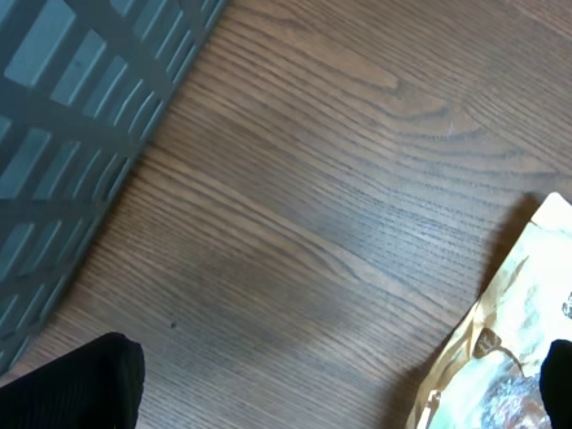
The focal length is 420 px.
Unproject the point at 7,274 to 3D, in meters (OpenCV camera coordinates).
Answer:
(-0.118, 0.025, 0.196)

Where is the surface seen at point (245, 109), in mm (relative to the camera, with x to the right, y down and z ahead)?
(-26, -71, 289)

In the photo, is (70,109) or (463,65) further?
(463,65)

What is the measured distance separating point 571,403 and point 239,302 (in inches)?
8.93

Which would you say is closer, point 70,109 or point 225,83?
point 70,109

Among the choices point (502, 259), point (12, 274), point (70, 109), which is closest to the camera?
point (70, 109)

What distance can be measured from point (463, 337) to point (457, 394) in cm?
3.9

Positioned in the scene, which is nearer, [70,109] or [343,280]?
[70,109]

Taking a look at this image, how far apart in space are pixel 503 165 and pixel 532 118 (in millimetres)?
41

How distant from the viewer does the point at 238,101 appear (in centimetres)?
28.9

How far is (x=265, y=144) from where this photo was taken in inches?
11.33

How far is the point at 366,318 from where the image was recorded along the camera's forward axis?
11.15 inches

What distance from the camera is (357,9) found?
0.943 ft

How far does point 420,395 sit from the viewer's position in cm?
27.1

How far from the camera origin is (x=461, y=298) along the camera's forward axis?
0.281 meters

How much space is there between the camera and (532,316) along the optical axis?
0.250 metres

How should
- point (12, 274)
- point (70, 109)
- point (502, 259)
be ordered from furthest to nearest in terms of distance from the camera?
1. point (502, 259)
2. point (12, 274)
3. point (70, 109)

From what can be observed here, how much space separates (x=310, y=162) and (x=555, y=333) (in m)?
0.191

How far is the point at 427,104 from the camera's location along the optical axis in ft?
0.933

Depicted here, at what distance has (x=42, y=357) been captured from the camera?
0.955ft

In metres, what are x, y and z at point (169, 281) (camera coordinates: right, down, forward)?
(-0.075, 0.044, 0.289)

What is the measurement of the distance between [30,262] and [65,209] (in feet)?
0.095

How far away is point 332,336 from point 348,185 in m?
0.102
